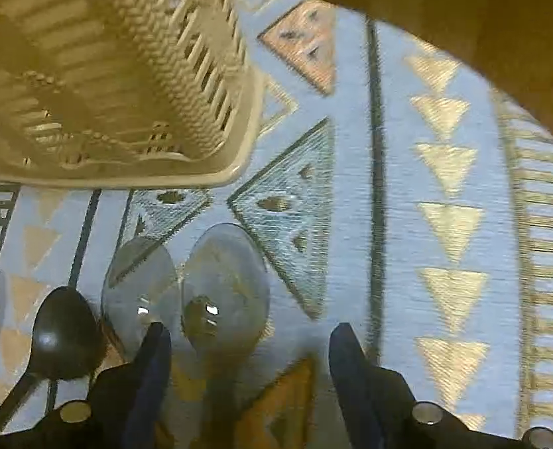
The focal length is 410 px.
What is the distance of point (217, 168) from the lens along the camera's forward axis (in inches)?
7.05

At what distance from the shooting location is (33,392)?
0.523 feet

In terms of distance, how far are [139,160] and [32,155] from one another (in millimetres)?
60

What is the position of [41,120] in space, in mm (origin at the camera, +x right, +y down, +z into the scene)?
(-96, -44, 144)

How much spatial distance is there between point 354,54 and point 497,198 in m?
0.105

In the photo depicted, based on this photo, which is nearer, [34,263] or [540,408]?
[540,408]

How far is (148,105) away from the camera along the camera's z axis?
0.137 m

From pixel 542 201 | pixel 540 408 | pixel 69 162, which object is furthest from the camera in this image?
pixel 69 162

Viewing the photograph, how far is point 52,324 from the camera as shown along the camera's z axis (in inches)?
5.96

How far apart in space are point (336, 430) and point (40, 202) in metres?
0.191

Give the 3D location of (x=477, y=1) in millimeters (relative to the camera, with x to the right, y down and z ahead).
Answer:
(145, -159, 234)

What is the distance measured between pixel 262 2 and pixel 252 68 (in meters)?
0.068

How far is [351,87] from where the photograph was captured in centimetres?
19.5

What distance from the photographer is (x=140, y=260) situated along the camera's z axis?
0.177 metres

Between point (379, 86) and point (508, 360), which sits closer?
point (508, 360)

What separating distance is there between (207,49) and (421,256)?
0.375ft

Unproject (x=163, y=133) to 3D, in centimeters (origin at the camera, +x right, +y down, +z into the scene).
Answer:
(-4.4, -3.6, 15.4)

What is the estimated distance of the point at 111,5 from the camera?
92 millimetres

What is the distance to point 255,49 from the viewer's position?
21.5cm

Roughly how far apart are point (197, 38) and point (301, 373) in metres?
0.128

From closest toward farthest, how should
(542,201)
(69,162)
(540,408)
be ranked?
(540,408), (542,201), (69,162)

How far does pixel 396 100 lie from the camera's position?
187 millimetres
